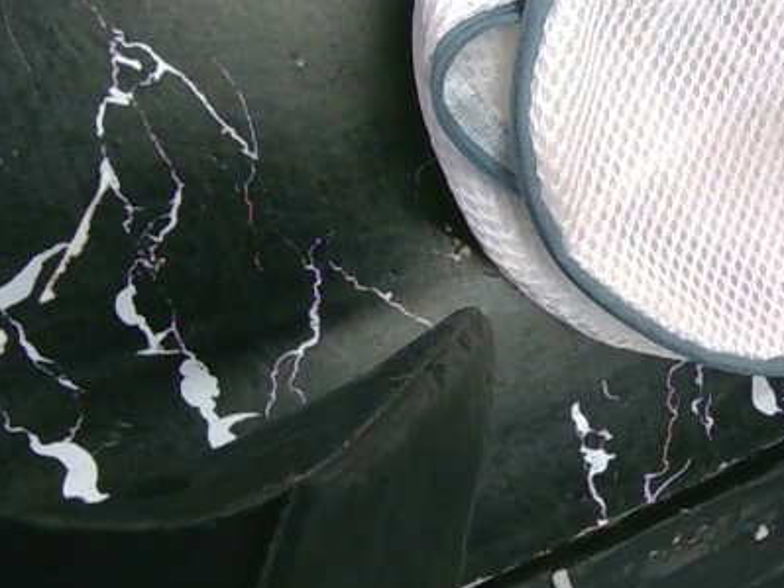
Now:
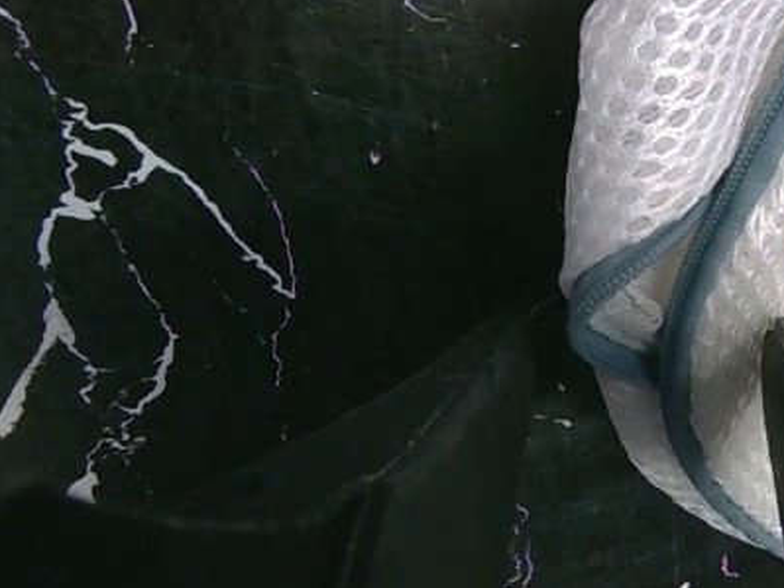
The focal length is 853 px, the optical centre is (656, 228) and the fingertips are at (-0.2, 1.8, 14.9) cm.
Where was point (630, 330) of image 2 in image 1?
[480, 128]
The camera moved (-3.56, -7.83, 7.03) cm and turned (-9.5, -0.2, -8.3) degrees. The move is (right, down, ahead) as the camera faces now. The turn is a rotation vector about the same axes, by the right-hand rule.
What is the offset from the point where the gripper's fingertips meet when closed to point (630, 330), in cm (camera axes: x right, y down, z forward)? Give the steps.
Same point in image 1: (480, 128)
Lens distortion: small
With the camera's turn undone = (480, 128) rotated by (9.5, 0.2, 8.3) degrees = (504, -44)
Shift in y = -44 - 330 = -374 px
Pixels from centre = -44 - 228 = -272 px
Depth = (focal length × move down - pixels from centre × move ahead) / shift = (853 × (-7.83) - (-272) × 7.03) / (-374) = (-6678.99 - (-1912.16)) / (-374) = -4766.83 / (-374) = 12.7 cm
Right of the camera = (x - centre x) × depth / focal length = (630 - 656) × 12.7 / 853 = -0.4 cm
Down from the camera = (y - centre y) × depth / focal length = (330 - 228) × 12.7 / 853 = 1.5 cm
From the fingertips = (right, down, depth) - fingertips = (-0.4, 1.5, 12.7) - (-0.2, 1.8, 14.9) = (-0.2, -0.3, -2.2) cm
Would the fingertips close on that exact spot? maybe
